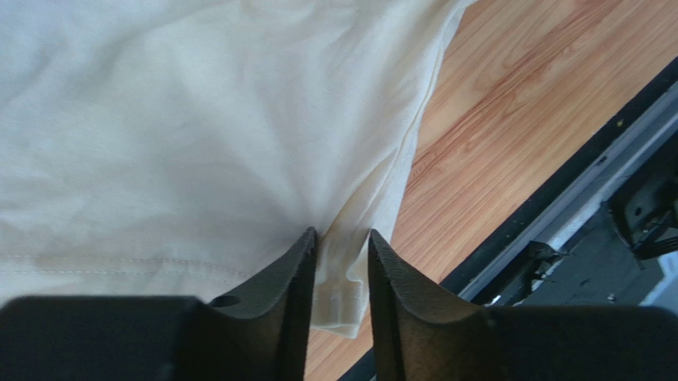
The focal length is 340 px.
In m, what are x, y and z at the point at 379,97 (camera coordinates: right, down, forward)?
(0.015, -0.042, 0.149)

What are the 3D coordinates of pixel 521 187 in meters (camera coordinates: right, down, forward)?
(0.101, -0.004, 0.195)

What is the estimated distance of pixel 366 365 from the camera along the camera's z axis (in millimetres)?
186

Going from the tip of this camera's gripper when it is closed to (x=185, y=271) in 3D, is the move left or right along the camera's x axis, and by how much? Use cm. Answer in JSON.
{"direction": "left", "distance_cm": 6.4}

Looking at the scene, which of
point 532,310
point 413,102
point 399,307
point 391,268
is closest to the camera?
point 532,310

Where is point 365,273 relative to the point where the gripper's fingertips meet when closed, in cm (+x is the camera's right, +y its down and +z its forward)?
(1.1, 1.8, 1.2)

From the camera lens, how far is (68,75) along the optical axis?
0.361ft

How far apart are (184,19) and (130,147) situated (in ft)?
0.158

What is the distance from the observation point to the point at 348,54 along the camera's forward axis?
0.139 metres

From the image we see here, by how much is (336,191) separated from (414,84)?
5.8cm

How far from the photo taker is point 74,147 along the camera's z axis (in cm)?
11.5

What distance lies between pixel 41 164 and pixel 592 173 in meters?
0.293

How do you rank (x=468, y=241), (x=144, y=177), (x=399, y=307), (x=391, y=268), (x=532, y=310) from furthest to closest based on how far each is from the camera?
(x=468, y=241), (x=144, y=177), (x=391, y=268), (x=399, y=307), (x=532, y=310)

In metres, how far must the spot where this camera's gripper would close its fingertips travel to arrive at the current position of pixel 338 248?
0.010

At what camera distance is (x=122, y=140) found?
0.119 metres

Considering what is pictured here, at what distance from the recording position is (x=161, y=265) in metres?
0.137

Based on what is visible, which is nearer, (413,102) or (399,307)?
(399,307)

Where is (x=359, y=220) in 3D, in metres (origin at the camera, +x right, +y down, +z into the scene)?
(0.007, 0.012, 0.156)

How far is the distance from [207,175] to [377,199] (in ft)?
0.238

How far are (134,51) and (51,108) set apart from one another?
0.032m

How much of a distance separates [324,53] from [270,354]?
115mm

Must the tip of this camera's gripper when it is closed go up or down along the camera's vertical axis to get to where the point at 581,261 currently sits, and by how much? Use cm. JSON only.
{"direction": "down", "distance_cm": 2.6}

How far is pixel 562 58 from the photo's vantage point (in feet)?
0.599

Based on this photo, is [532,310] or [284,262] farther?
[284,262]

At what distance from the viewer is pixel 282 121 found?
138mm

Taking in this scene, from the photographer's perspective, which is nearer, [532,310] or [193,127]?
[532,310]

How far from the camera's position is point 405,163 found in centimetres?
15.9
